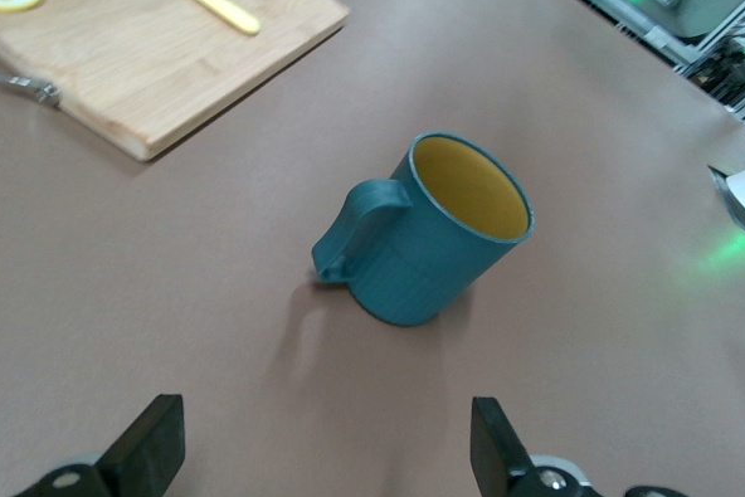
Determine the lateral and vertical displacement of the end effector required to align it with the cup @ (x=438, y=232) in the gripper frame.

right: 49 mm, then up: 51 mm

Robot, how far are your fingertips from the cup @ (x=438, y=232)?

109 mm

